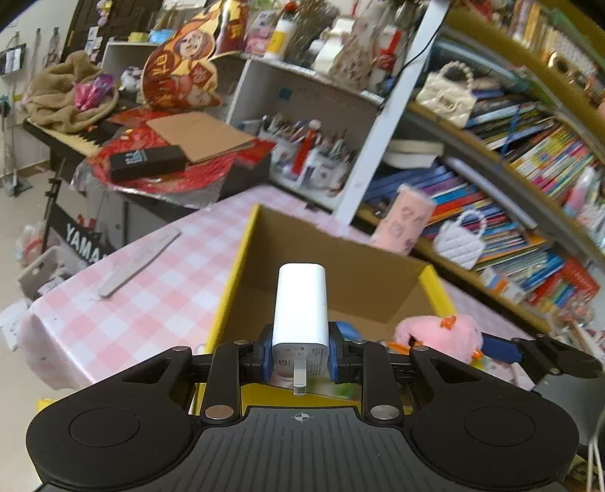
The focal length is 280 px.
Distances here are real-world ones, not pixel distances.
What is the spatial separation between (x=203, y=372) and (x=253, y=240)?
0.255m

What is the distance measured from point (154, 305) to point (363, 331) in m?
0.285

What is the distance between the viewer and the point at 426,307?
0.341 meters

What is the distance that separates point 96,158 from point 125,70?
2.488 feet

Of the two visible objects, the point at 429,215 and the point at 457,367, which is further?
the point at 429,215

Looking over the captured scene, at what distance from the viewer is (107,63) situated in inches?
30.64

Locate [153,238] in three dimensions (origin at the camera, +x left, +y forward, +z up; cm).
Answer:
(22.6, 38.2, 3.5)

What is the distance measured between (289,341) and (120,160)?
53.6cm

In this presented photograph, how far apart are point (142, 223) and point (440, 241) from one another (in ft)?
3.606

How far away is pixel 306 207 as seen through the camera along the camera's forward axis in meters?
0.683

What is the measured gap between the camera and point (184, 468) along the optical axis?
4.0 centimetres

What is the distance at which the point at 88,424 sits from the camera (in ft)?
0.143

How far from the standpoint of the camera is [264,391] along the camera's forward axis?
14.5 centimetres

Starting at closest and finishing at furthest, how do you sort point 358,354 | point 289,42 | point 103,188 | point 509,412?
1. point 509,412
2. point 358,354
3. point 103,188
4. point 289,42

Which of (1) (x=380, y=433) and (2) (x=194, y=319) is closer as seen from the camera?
(1) (x=380, y=433)

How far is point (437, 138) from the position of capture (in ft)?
2.034

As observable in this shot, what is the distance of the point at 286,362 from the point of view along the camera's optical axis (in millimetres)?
121

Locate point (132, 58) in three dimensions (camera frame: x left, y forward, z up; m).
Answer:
(0.752, 0.823, 0.893)

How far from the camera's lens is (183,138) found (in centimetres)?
59.7

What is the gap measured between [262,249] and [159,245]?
0.537ft

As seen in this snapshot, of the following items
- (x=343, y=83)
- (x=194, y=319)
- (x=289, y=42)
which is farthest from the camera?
(x=289, y=42)

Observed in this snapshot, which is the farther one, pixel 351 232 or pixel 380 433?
pixel 351 232

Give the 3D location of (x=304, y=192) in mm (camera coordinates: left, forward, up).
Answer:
(-3, 773, 195)
